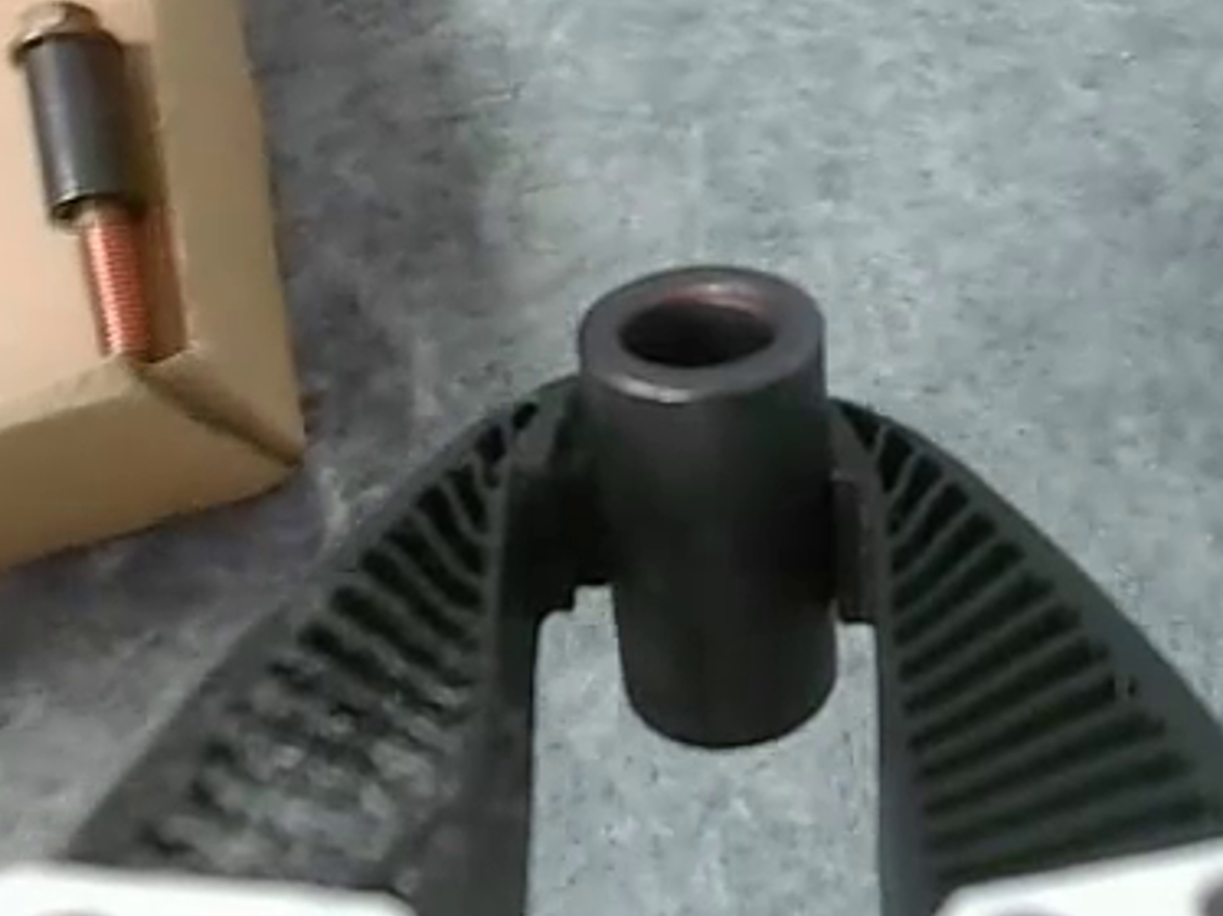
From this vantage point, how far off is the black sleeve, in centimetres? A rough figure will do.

12

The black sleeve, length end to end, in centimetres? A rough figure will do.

4

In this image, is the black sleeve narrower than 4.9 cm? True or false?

True.

